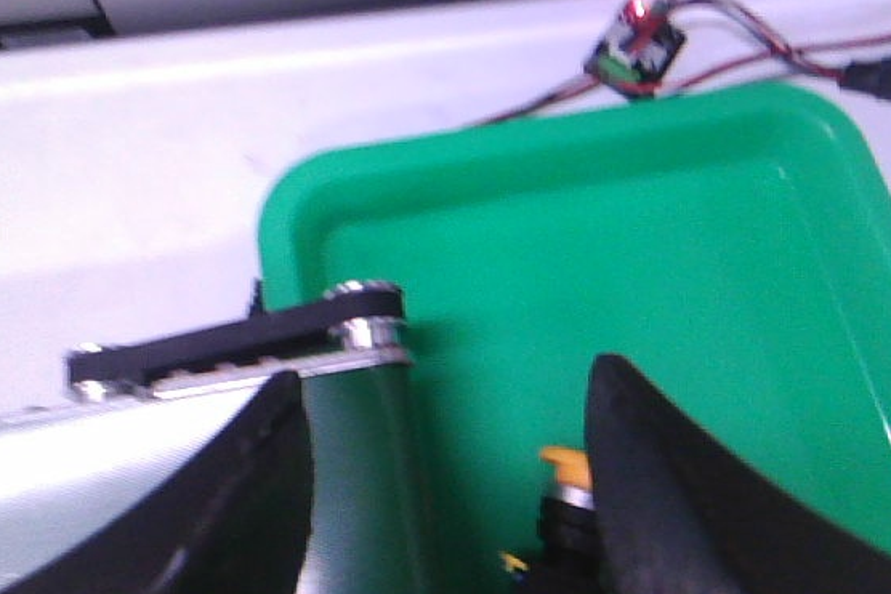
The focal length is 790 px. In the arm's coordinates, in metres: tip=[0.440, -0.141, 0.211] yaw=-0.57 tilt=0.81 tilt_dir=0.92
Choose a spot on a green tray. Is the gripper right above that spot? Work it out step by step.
Green tray: pixel (718, 239)
Where the gripper would land: (427, 509)
Error right in the picture ≈ 0.132 m
Error up in the picture ≈ 0.115 m
Picture right, in the arm's axes = (cos(yaw), sin(yaw)) = (cos(-0.57), sin(-0.57)) = (0.842, -0.540)
Picture up, in the arm's axes = (-sin(yaw), cos(yaw)) = (0.540, 0.842)
Move = error right × picture right + error up × picture up = 0.132 × (0.842, -0.540) + 0.115 × (0.540, 0.842) = (0.173, 0.026) m
New position = tip + move = (0.440, -0.141) + (0.173, 0.026) = (0.613, -0.115) m
Distance to move = √(0.173² + 0.026²) = 0.175 m
Lined up (within 0.02 m)? 0.175 ≥ 0.02, so no
